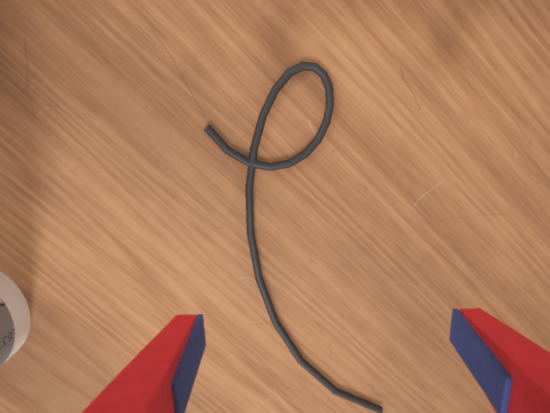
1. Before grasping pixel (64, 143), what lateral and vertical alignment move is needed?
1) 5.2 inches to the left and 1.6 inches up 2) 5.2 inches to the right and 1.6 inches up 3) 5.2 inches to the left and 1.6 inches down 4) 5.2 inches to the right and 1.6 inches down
1
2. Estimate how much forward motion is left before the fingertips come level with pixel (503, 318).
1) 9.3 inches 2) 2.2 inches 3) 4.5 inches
3
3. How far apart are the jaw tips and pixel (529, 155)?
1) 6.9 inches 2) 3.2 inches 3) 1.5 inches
1
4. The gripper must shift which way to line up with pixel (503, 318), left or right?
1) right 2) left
1
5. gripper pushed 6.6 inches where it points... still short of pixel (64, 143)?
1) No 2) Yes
1
